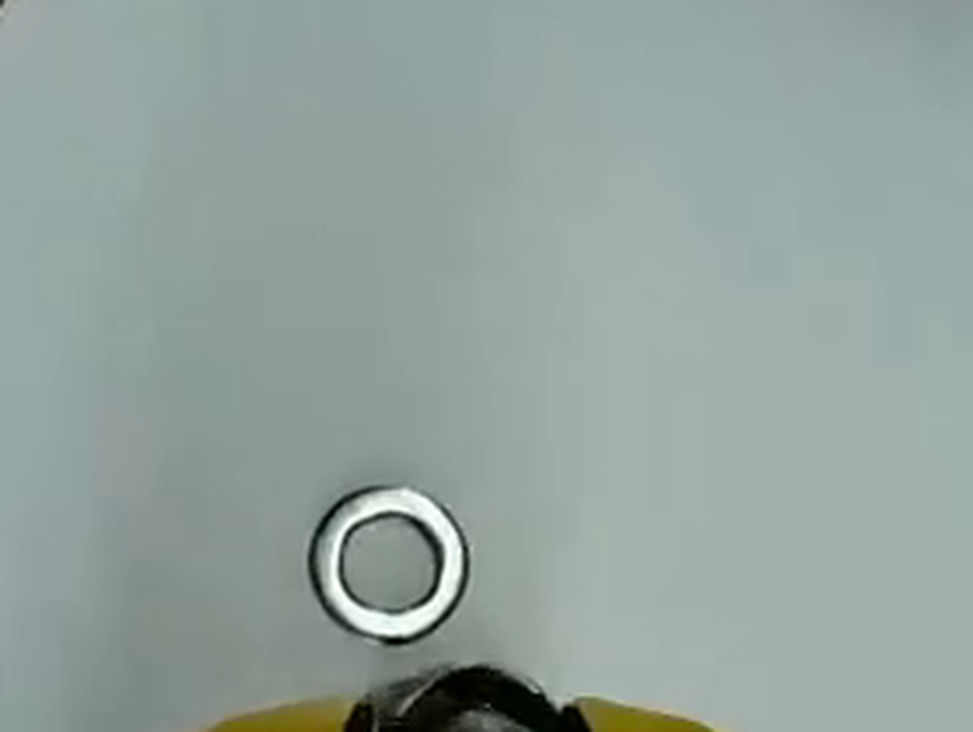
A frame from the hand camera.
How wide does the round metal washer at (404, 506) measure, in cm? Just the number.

3.6

